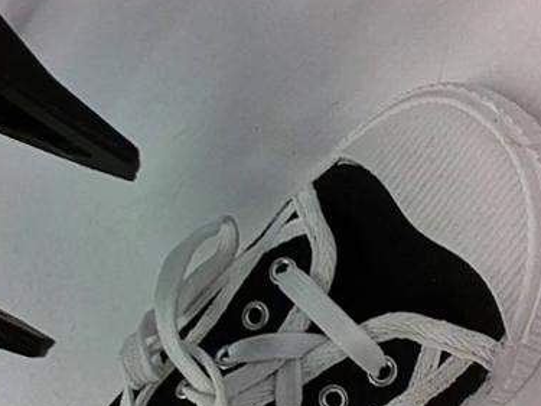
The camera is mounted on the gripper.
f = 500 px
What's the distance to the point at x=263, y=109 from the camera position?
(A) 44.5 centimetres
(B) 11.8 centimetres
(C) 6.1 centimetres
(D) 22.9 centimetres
D
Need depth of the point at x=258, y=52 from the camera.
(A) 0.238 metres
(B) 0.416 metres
A
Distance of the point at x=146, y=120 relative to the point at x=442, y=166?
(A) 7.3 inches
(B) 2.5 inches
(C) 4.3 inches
A
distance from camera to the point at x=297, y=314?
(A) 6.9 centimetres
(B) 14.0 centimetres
B
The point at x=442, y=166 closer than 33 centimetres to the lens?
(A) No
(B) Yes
B
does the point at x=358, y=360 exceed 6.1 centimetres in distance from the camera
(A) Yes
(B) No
A
